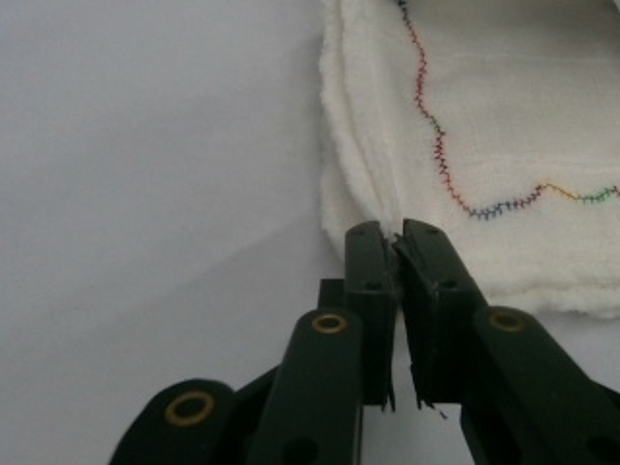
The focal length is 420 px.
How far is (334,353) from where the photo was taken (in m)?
0.063

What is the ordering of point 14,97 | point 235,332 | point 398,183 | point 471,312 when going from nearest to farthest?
1. point 471,312
2. point 398,183
3. point 235,332
4. point 14,97

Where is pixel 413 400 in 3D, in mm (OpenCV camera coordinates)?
(27, 44, 109)

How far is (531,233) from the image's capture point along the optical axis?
9.9 centimetres

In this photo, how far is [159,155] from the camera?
0.142m

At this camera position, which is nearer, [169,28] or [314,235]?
[314,235]

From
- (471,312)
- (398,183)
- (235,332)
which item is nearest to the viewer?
(471,312)

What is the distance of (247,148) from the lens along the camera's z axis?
146mm

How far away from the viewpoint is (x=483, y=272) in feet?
0.306

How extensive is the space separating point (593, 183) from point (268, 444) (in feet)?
0.377

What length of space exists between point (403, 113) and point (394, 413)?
0.085m

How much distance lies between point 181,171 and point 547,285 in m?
0.112

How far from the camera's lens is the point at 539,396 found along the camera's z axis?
0.052m

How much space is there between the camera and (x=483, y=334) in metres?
0.064

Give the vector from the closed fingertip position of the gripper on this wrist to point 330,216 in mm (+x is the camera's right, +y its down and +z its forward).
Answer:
(-14, -12, 6)

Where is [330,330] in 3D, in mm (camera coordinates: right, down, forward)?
(3, 16, 68)

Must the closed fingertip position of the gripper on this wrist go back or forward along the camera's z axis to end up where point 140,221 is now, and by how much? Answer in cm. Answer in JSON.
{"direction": "forward", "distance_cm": 1.9}

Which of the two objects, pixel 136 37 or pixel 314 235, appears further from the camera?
pixel 136 37

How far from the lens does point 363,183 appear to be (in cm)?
9.9

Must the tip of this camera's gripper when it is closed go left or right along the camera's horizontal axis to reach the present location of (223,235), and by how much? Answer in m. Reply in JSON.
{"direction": "left", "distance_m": 0.046}

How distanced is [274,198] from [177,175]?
0.104ft

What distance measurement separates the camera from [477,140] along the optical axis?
11.6 cm

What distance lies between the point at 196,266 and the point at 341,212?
47mm

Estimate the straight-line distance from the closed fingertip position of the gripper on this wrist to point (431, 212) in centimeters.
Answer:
2.1

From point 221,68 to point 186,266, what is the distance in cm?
7.9

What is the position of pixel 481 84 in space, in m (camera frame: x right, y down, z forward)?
(0.056, -0.049, 0.133)

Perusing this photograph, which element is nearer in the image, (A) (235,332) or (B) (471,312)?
(B) (471,312)
